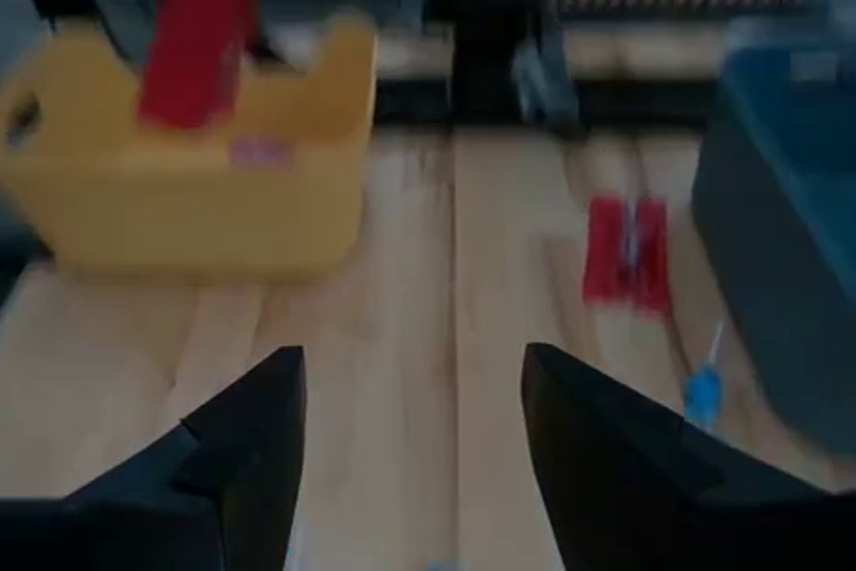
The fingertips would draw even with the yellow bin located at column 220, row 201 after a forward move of 11.0 in.
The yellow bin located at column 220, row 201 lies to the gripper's left.
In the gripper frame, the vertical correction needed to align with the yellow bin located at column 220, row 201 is 1.7 in down.
